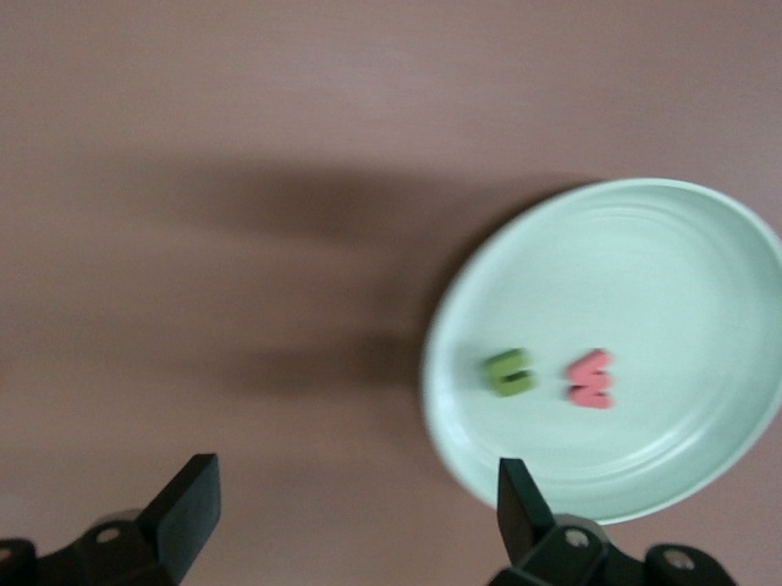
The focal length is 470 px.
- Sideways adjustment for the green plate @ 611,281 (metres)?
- Right 0.127 m
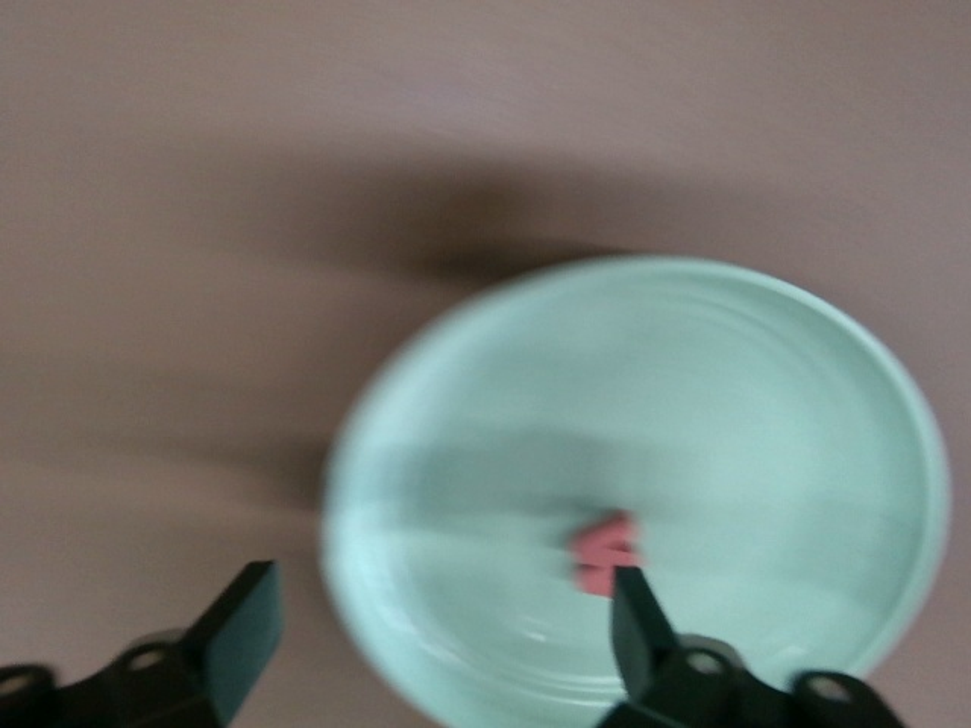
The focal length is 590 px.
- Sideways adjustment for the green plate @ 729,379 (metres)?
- Right 0.090 m
